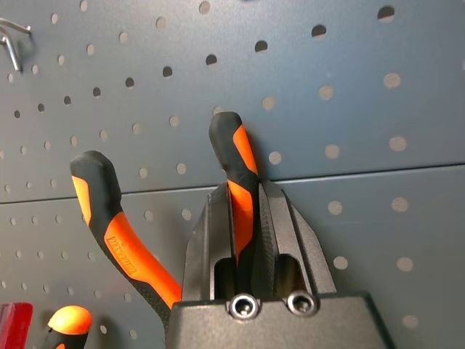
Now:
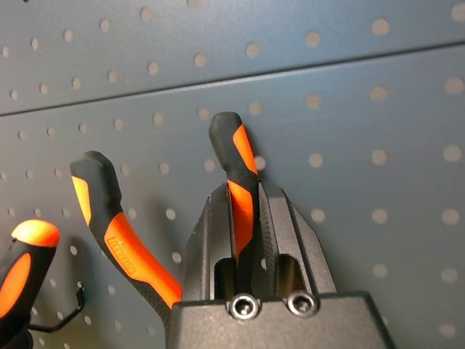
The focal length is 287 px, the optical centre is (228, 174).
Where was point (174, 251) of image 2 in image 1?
hidden
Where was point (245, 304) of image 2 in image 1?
on the gripper
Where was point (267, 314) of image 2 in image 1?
on the gripper
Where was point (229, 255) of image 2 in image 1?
on the gripper
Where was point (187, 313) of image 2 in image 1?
on the gripper
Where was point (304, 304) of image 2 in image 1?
on the gripper
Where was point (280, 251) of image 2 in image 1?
on the gripper
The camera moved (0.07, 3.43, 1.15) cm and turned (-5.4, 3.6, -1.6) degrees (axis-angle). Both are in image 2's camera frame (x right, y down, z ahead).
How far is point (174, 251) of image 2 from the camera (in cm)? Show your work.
Match in image 1: hidden, so can't triangulate
Depth ≈ 15.3 cm
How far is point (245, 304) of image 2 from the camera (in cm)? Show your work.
Match in image 1: it moves with the camera, so can't triangulate
Depth ≈ 6.4 cm
